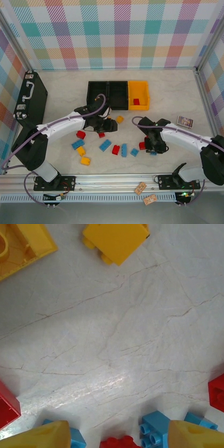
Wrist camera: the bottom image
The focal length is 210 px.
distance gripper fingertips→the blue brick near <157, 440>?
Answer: The blue brick near <157, 440> is 9.7 centimetres away.
